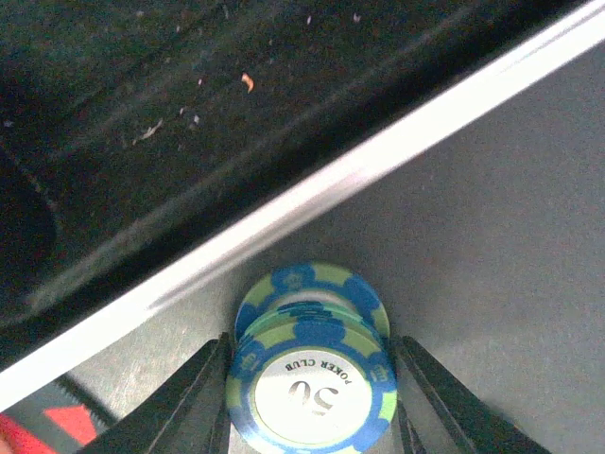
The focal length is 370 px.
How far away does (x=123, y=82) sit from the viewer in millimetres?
69

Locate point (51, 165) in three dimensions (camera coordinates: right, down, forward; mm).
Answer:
(-50, -13, 74)

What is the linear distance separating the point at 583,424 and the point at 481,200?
0.240 ft

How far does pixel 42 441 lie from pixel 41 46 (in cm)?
10.8

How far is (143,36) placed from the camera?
0.07 meters

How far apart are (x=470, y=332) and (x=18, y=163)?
112 millimetres

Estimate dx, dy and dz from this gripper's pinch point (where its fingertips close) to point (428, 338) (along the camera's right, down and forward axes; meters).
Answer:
(0.032, -0.004, 0.002)

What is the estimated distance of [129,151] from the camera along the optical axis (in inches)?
2.85

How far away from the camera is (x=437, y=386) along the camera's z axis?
0.211ft

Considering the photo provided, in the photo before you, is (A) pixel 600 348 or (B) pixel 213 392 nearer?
(B) pixel 213 392

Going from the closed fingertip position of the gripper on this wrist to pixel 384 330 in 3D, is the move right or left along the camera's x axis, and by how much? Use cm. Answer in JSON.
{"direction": "right", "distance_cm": 1.9}

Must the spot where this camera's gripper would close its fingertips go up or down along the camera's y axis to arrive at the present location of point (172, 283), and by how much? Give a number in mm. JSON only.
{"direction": "up", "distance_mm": 25}

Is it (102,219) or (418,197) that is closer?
(102,219)

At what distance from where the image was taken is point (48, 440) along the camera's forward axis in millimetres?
107

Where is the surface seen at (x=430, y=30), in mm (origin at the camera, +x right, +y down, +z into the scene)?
(18, -27, 51)

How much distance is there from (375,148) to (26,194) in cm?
6.8

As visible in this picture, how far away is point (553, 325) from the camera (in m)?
0.10

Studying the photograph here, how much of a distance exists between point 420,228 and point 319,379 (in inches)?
1.67

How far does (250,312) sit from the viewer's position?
0.09 metres

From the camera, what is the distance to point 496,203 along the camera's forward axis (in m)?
0.09

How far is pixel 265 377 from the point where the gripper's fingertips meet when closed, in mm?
17

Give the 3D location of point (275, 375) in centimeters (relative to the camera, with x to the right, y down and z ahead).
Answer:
(-0.5, 3.3, 8.2)

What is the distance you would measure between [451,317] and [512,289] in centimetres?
1.7

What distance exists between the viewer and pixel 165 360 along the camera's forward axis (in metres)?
0.10
